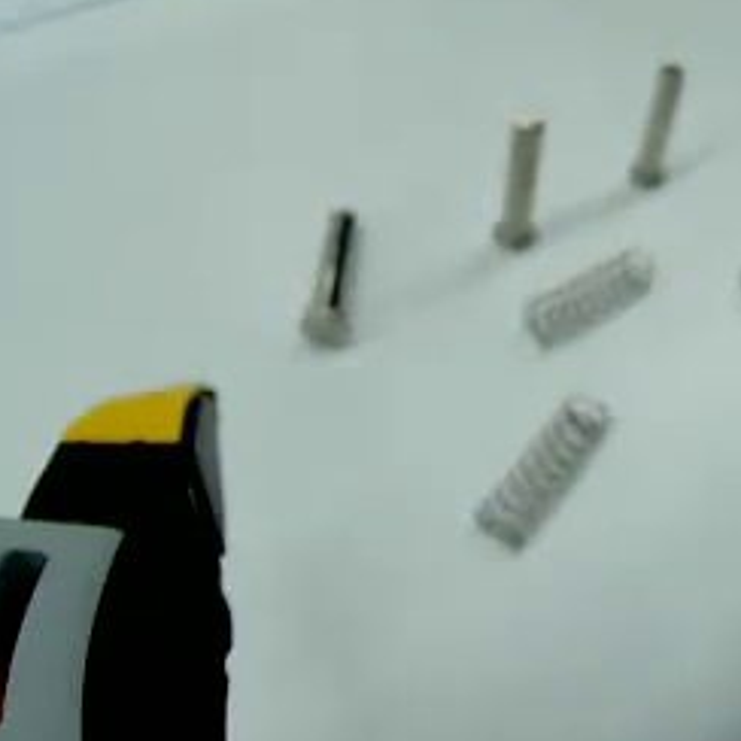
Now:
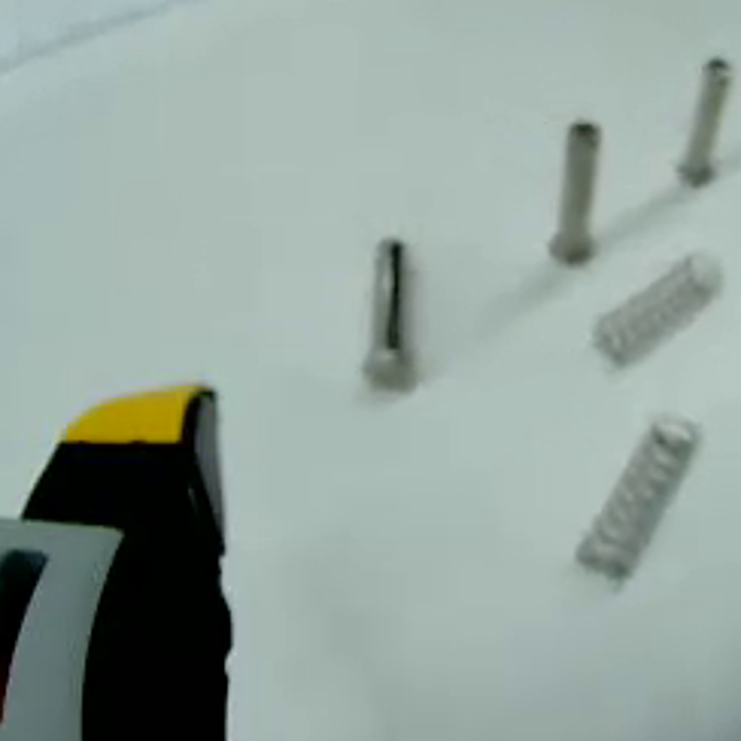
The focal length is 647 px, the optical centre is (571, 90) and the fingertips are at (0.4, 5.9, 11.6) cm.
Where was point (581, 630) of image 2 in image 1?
[486, 596]
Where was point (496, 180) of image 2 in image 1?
[452, 168]
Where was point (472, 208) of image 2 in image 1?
[425, 190]
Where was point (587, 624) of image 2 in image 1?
[490, 590]
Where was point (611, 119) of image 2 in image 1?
[572, 121]
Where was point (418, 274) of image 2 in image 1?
[365, 245]
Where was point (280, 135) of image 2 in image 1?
[256, 110]
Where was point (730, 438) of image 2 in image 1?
[644, 425]
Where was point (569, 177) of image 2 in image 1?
[513, 168]
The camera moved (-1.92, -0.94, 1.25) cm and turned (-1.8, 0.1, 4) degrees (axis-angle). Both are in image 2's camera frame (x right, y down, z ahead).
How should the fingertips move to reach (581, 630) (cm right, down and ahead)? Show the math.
Same point in image 1: (486, 596)
Lens distortion: too large to triangulate
Estimated depth ≈ 12.4 cm
Right of the camera ≈ 0.3 cm
Down from the camera ≈ 14.0 cm
From the fingertips = (right, down, depth) - fingertips = (0.3, 14.0, 12.4) - (0.4, 5.9, 11.6) = (-0.1, 8.1, 0.8) cm
If I closed now, would that point be between the fingertips? no
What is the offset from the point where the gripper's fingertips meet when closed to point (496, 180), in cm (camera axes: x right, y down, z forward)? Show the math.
Same point in image 1: (452, 168)
Lens distortion: small
With the camera's turn undone = (452, 168) rotated by (1.8, -0.1, -4) degrees = (456, 156)
Parallax in x = 456 - 496 = -40 px
Pixels from centre = 456 - 571 = -115 px
Depth = (focal length · move right - pixels from centre · move ahead) / parallax = (647 · (-1.92) - (-115) · 1.25) / (-40) = (-1242.24 - (-143.75)) / (-40) = -1098.49 / (-40) = 27.5 cm
Right of the camera = (x - centre x) · depth / focal length = (496 - 571) · 27.5 / 647 = -3.2 cm
Down from the camera = (y - centre y) · depth / focal length = (180 - 90) · 27.5 / 647 = 3.8 cm
From the fingertips = (right, down, depth) - fingertips = (-3.2, 3.8, 27.5) - (0.4, 5.9, 11.6) = (-3.6, -2.1, 15.9) cm
If I closed now, would that point be between the fingertips? no
